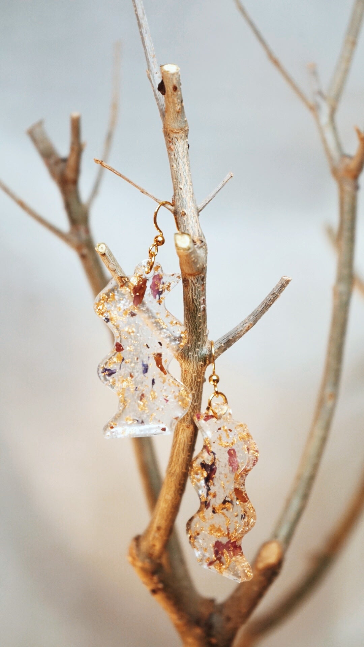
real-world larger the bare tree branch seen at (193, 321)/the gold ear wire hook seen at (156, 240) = The bare tree branch.
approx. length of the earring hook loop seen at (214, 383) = 2 cm.
